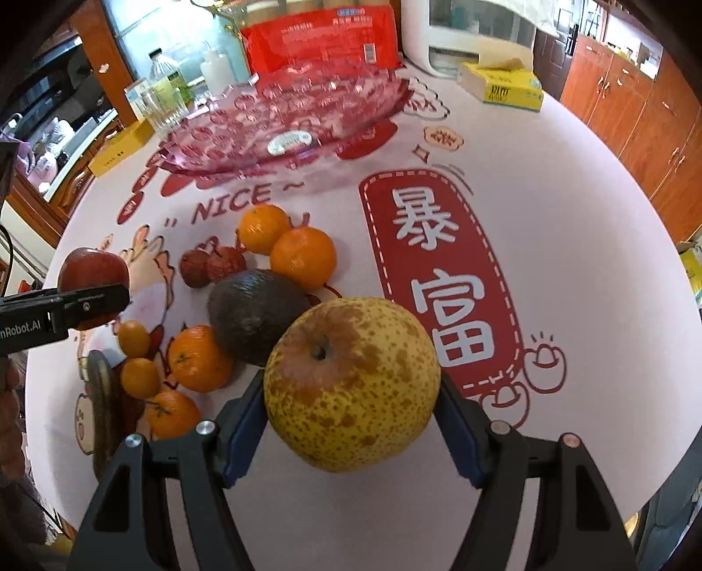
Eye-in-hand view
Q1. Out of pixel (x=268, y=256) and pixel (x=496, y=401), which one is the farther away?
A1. Pixel (x=268, y=256).

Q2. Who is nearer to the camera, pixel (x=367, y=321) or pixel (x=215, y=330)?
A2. Pixel (x=367, y=321).

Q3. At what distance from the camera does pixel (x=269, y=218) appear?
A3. Around 0.185 meters.

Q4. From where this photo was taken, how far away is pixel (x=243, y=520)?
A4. Around 0.126 meters.

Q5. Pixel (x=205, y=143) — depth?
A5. Around 0.248 meters.

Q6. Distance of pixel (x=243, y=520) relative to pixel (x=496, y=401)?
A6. Around 0.189 meters.

